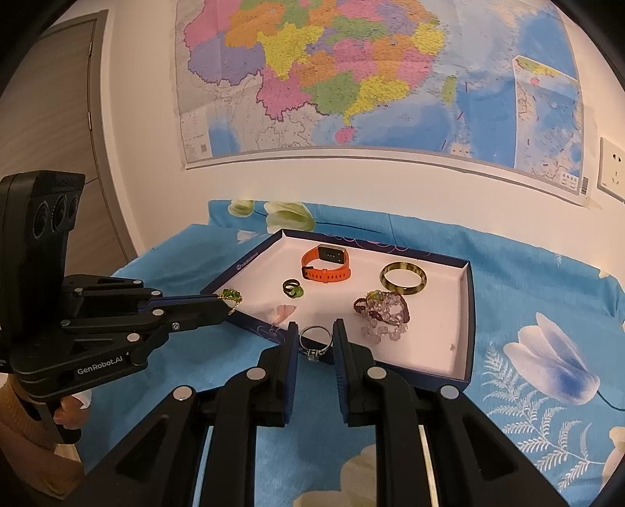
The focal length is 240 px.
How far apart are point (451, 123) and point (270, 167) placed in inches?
13.76

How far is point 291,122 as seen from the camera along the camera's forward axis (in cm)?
37.8

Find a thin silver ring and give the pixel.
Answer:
(315, 340)

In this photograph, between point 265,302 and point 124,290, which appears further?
point 265,302

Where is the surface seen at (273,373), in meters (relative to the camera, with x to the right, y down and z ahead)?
(-0.015, 0.038, 0.082)

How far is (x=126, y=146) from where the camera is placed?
0.74 meters

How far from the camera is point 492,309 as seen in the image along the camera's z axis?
0.752 feet

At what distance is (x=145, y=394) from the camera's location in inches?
6.99

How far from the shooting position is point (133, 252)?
109.0 centimetres

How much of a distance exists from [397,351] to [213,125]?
589 mm

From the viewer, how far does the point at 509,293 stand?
0.789ft

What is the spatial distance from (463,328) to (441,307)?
0.04 m

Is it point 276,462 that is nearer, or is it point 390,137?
point 276,462

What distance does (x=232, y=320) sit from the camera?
0.26 meters

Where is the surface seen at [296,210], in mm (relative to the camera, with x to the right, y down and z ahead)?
(-33, -115, 455)

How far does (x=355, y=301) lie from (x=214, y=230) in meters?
0.37

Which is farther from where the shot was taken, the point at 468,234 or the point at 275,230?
the point at 275,230

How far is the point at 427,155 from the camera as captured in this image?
0.991 feet
